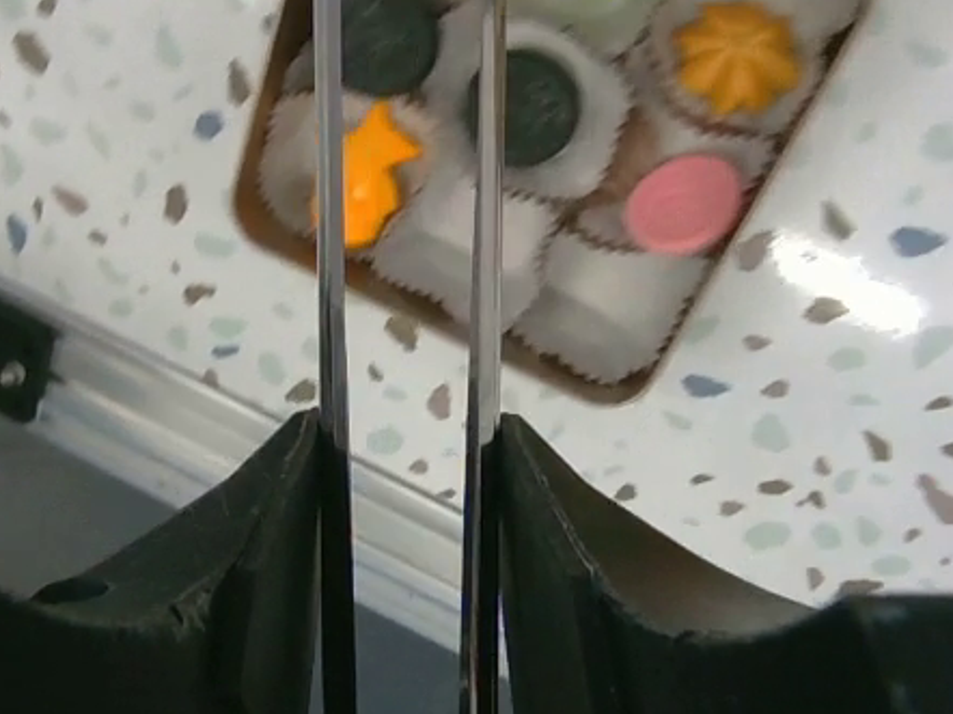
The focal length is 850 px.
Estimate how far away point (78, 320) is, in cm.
46.5
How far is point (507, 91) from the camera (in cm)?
33.4
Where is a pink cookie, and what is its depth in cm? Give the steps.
Location: (686, 203)
Edges: (630, 196), (739, 211)
Size in the image = sqrt((739 - 630)^2 + (211 - 196)^2) = 110 px
Real size ≈ 4.1 cm
Distance from the camera = focal length * real size / size in the image = 850 * 4.1 / 110 = 31.7 cm
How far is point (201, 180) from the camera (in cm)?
40.7
